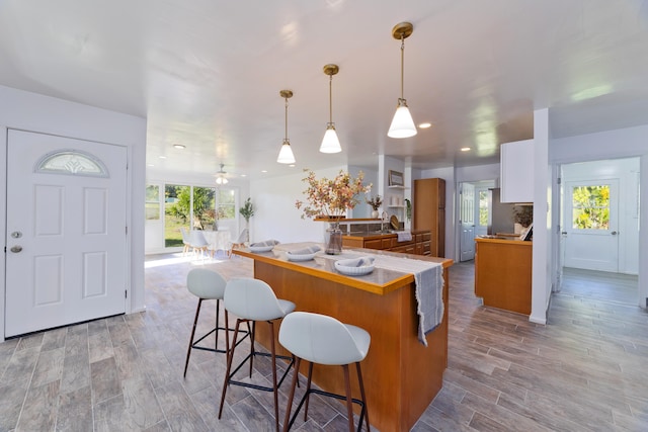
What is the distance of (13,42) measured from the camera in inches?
76.1

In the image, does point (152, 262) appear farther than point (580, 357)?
Yes

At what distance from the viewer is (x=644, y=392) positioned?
6.36 feet

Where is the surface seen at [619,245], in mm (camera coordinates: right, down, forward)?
(6020, 599, 5465)

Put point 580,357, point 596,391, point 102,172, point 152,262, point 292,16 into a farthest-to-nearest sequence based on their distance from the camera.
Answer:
point 152,262
point 102,172
point 580,357
point 596,391
point 292,16

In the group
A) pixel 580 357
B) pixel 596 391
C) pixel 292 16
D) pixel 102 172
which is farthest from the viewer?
pixel 102 172

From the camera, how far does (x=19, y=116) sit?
2.70 meters

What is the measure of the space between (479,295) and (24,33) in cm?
524

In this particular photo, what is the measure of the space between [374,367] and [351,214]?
5.93 m

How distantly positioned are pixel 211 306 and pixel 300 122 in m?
2.81

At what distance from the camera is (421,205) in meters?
6.82

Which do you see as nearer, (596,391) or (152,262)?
(596,391)

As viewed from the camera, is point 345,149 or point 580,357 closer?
point 580,357

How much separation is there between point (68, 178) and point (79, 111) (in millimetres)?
762

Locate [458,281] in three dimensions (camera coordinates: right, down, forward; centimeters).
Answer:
(250, 123, 499)

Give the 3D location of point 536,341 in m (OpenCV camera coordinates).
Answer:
(2.14, 1.27, 2.71)

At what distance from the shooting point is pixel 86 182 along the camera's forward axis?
10.1ft

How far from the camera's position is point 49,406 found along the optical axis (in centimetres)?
178

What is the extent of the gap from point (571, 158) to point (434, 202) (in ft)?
8.92

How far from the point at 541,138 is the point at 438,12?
2465mm

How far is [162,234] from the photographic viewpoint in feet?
26.7

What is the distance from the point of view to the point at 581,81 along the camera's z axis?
2430mm

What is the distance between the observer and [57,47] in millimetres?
1968
